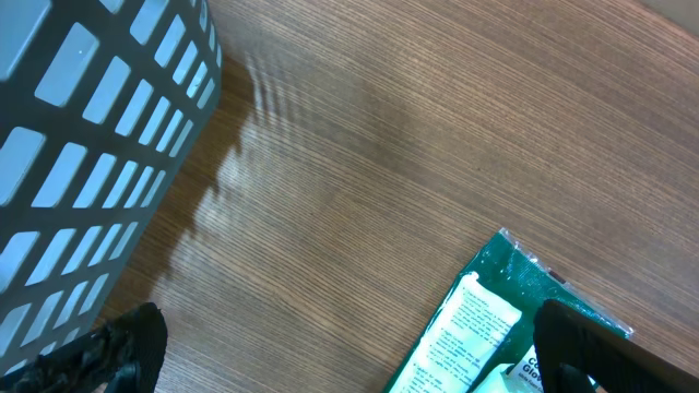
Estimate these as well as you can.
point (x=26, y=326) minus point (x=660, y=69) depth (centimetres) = -15.4
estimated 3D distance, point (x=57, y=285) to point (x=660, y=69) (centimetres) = 47.3
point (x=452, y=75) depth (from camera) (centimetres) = 30.3
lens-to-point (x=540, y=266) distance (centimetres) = 28.2
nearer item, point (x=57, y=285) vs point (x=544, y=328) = point (x=544, y=328)
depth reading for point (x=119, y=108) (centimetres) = 14.7
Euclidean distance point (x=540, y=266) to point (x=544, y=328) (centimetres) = 22.0
